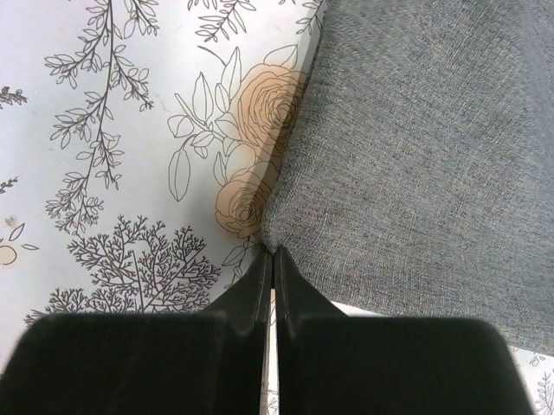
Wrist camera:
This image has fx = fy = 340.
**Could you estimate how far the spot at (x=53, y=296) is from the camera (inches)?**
5.1 in

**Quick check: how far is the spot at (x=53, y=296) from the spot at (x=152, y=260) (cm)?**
3.8 cm

